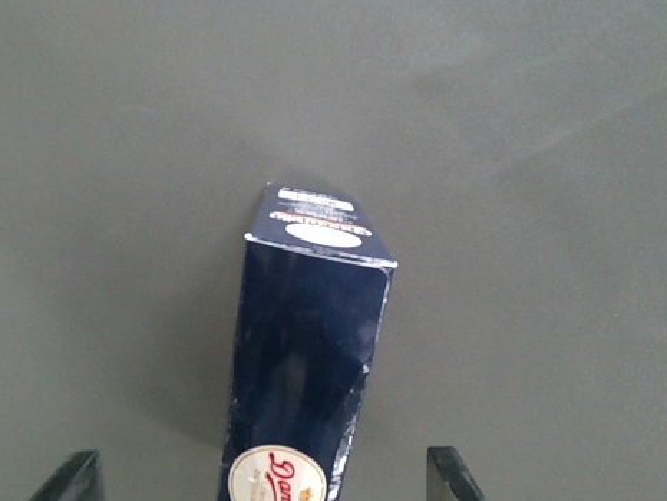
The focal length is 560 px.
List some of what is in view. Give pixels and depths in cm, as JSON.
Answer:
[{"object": "cookie box", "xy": [304, 408], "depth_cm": 15.9}]

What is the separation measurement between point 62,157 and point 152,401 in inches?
5.18

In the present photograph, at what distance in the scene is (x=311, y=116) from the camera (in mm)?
259

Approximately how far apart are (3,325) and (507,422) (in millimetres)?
269

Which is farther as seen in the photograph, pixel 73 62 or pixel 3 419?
pixel 3 419

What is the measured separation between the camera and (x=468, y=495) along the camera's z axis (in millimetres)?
118

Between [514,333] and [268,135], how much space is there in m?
0.16

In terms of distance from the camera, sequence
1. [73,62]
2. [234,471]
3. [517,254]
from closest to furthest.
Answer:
1. [234,471]
2. [73,62]
3. [517,254]

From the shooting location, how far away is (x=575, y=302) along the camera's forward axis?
0.937 feet

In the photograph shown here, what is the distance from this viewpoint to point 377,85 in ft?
0.84

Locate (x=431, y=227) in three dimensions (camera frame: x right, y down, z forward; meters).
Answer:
(0.047, -0.011, 0.274)

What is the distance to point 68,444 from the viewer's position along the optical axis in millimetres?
291

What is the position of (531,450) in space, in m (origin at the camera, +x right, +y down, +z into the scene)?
(0.107, 0.108, 0.303)

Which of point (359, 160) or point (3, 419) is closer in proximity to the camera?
point (359, 160)

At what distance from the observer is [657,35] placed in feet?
0.85

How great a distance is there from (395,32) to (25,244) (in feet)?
0.67

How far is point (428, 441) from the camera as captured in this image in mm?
299

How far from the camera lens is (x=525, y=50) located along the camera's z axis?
25.7cm
